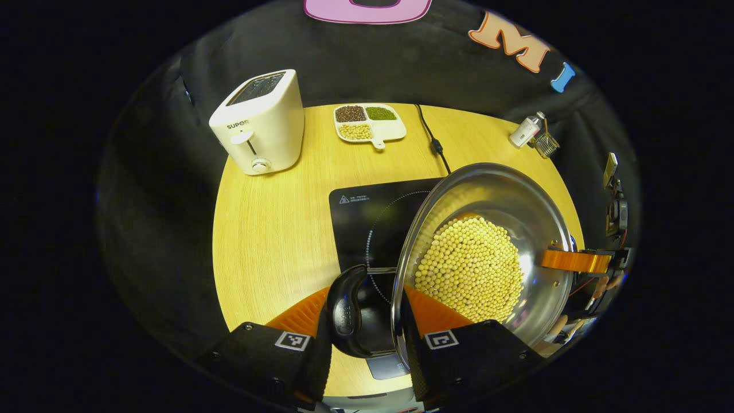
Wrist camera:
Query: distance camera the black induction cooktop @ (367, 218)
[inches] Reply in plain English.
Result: The black induction cooktop @ (367, 218) lies at roughly 9.6 in from the camera.
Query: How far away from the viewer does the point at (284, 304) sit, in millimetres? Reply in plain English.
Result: The distance from the camera to the point at (284, 304) is 220 mm.
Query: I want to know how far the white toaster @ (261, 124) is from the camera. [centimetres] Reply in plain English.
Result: From the viewpoint of this photo, the white toaster @ (261, 124) is 19.8 cm away.
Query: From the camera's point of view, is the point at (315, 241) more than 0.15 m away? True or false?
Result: true
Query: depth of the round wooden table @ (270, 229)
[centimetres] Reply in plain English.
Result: The round wooden table @ (270, 229) lies at roughly 26.8 cm from the camera.
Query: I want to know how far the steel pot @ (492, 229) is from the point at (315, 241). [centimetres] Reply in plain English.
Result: From the steel pot @ (492, 229) to the point at (315, 241) it is 26.4 cm.
